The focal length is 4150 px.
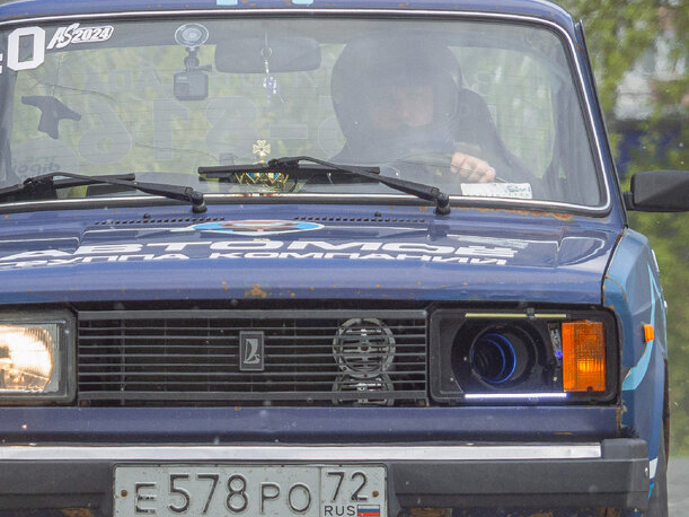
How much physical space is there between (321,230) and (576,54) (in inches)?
83.5

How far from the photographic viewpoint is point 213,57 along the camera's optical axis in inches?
507

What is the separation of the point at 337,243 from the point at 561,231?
95 centimetres

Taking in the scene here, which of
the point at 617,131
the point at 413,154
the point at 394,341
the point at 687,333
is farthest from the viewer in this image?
the point at 617,131

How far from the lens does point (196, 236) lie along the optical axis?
11.2 m

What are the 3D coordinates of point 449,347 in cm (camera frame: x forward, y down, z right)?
(1060, 23, 27)

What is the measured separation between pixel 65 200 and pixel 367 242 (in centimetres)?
152

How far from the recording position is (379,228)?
451 inches

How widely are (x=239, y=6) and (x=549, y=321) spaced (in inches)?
111

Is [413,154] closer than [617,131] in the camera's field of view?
Yes

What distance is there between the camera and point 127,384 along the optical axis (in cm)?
1061

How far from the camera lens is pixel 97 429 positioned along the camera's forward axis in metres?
10.5

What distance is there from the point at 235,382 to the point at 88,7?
2905 mm

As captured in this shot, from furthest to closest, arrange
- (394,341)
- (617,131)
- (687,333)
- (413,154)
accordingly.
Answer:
(617,131), (687,333), (413,154), (394,341)

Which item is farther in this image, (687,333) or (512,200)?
(687,333)

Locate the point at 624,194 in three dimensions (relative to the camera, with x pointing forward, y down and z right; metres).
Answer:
(13.04, -0.20, 0.88)

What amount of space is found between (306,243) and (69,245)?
67cm

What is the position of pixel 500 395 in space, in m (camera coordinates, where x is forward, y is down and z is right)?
(10.60, 0.35, 0.40)

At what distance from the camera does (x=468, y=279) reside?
10.5 meters

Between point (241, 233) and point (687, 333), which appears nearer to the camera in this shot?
point (241, 233)

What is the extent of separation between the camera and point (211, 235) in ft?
36.7

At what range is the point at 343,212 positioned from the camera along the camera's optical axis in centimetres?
1181

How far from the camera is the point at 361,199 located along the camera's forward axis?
1205cm
